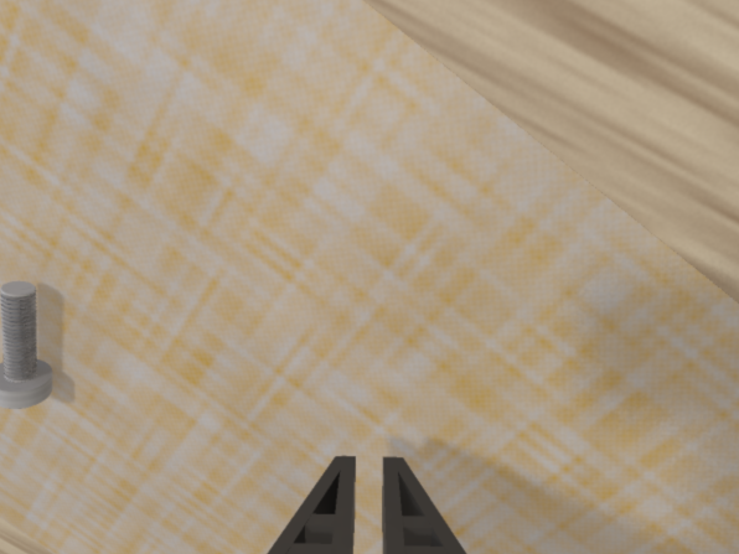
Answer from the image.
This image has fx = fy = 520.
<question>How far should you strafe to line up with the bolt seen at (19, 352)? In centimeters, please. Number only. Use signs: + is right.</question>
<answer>-9.3</answer>
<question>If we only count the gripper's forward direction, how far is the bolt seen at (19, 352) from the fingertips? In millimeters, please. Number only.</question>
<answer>29</answer>
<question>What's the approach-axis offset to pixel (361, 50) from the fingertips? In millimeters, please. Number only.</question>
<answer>11</answer>
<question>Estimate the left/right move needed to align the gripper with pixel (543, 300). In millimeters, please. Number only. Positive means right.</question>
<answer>38</answer>
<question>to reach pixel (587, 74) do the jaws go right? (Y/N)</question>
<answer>Y</answer>
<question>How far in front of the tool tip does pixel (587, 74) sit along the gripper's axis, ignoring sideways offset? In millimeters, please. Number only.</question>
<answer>6</answer>
